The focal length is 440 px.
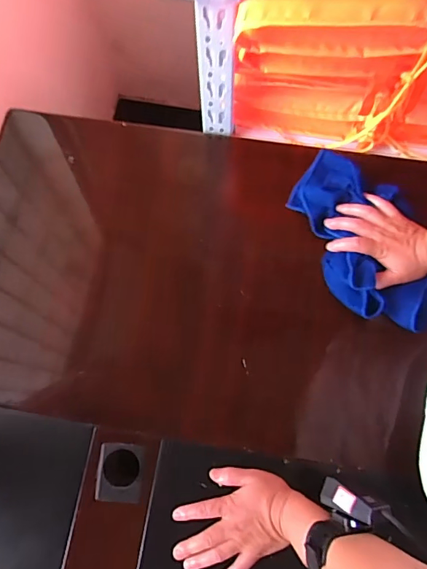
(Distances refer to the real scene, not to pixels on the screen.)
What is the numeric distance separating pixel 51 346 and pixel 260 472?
173.2 centimetres

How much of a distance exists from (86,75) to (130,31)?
0.210 m

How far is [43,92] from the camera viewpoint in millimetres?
1449

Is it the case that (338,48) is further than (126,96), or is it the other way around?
(126,96)

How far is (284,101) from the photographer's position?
0.710 metres

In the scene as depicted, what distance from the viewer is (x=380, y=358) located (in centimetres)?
72.7

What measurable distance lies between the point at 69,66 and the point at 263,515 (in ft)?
4.693

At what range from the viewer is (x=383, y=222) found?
0.644 m

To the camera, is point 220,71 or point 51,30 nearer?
point 220,71

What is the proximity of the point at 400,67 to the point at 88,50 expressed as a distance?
1.120m

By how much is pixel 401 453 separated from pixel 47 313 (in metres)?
1.704

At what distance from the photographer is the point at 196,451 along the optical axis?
589 mm

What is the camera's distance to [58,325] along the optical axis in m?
2.071

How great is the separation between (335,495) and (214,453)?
0.174m

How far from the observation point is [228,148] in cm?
74.7

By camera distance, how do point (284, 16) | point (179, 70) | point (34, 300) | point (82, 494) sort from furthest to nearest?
point (34, 300), point (179, 70), point (82, 494), point (284, 16)

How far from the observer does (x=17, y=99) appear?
142.7 cm

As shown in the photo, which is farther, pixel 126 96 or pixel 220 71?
pixel 126 96

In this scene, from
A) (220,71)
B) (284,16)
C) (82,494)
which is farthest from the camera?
(220,71)

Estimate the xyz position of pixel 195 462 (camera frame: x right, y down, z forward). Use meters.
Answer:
(-0.024, 0.240, 0.582)

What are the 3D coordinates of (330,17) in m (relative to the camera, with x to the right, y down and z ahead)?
(0.130, -0.296, 0.496)

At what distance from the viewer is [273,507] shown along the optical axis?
521 millimetres

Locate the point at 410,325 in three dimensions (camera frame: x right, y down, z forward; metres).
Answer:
(0.279, 0.058, 0.623)
